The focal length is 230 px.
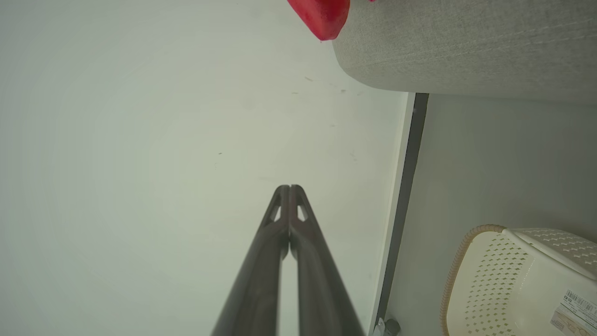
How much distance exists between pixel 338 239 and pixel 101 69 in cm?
81.7

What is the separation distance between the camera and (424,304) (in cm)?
72.4

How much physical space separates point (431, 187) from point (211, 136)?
64.3cm

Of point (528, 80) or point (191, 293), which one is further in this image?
point (191, 293)

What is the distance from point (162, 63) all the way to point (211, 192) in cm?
34.7

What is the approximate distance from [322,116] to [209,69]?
1.003 feet

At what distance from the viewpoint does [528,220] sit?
1.341 feet

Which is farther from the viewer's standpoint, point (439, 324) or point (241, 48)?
point (439, 324)

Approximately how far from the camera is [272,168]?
66.6 centimetres

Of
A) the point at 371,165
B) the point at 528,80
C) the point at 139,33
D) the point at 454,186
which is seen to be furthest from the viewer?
the point at 371,165

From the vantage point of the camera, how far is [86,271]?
0.732 meters

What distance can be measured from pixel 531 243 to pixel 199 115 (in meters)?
0.691

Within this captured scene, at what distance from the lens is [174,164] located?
2.057ft

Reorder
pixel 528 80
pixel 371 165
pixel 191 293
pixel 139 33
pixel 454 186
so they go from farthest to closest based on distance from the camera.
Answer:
1. pixel 191 293
2. pixel 371 165
3. pixel 454 186
4. pixel 139 33
5. pixel 528 80

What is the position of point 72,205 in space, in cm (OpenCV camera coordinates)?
(-64.5, 5.7, 63.0)

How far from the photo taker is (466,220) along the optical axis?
1.805ft

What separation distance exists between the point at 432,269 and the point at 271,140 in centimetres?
61.9

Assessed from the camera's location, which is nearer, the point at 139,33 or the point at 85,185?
the point at 139,33

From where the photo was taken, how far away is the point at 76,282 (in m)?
0.743

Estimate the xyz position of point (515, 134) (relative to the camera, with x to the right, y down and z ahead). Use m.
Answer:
(0.422, -0.099, 0.416)

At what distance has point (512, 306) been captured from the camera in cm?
44.8

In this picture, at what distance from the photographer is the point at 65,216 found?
0.640m

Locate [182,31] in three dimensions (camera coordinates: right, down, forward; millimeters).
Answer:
(-257, -349, 503)
